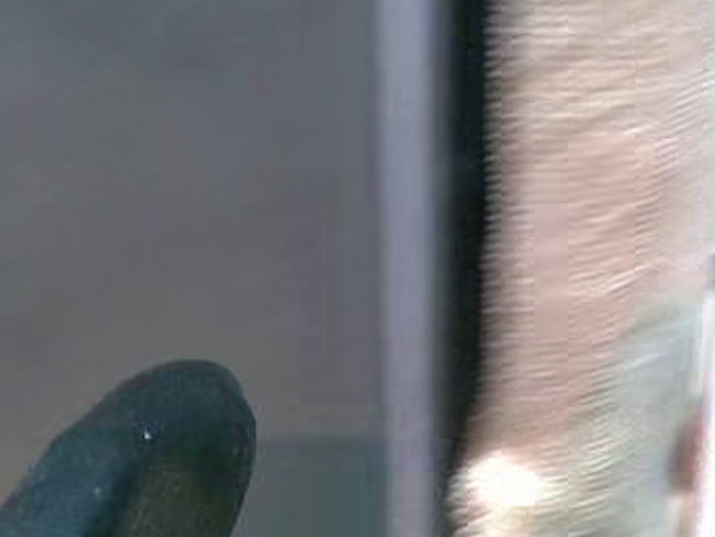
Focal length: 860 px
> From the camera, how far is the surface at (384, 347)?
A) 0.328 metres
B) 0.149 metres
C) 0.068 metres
B
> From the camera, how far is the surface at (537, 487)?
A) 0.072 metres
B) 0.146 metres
B
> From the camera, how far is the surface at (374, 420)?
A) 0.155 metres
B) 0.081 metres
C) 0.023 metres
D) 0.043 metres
A
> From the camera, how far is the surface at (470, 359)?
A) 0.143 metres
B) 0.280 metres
A
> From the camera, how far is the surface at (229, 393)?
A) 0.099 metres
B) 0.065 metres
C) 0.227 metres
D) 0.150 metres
A
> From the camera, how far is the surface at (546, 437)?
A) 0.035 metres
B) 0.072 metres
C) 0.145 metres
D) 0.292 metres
C
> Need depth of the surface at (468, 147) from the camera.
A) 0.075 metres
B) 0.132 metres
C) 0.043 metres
B
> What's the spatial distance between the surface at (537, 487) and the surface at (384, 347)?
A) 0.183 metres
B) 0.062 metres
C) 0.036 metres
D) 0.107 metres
C
